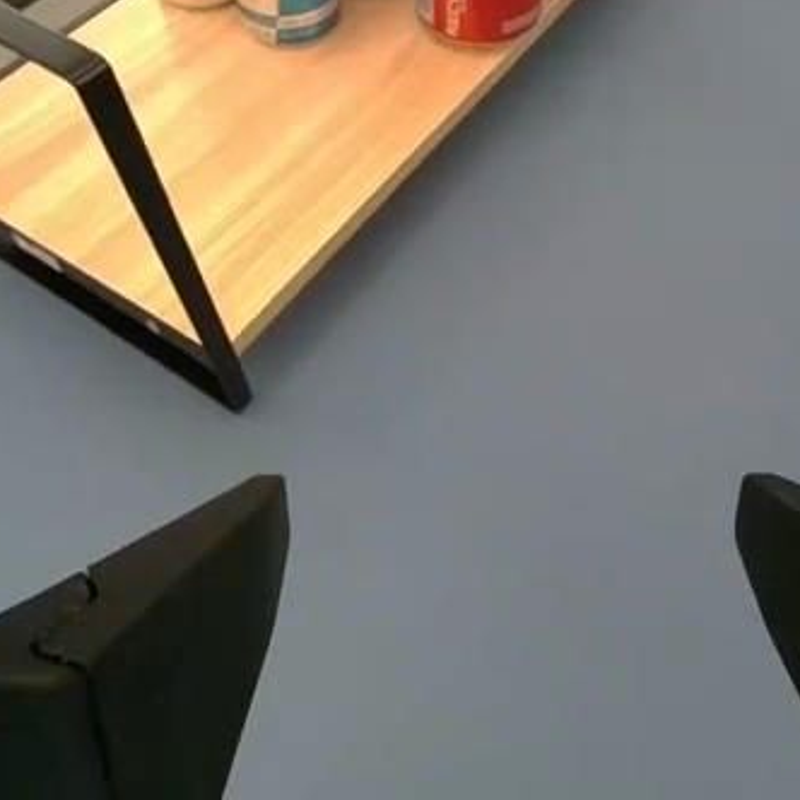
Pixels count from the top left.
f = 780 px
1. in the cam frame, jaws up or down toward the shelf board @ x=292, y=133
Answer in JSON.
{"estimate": "up"}
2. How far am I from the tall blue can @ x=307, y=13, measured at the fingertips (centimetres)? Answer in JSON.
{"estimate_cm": 34.0}
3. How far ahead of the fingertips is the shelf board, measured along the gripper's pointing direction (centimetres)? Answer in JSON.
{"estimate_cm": 27.4}
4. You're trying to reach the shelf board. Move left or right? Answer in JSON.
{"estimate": "left"}
